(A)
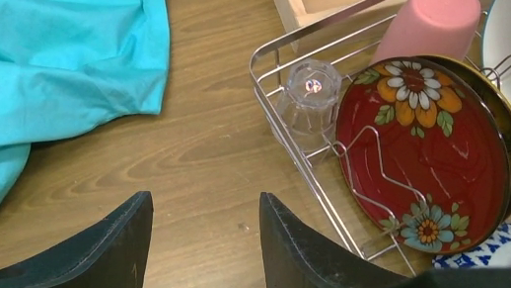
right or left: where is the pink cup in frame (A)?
right
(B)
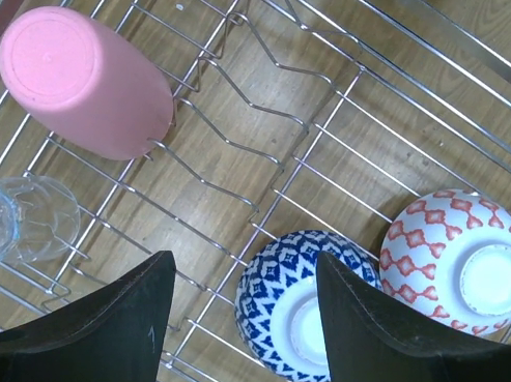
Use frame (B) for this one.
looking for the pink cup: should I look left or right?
left
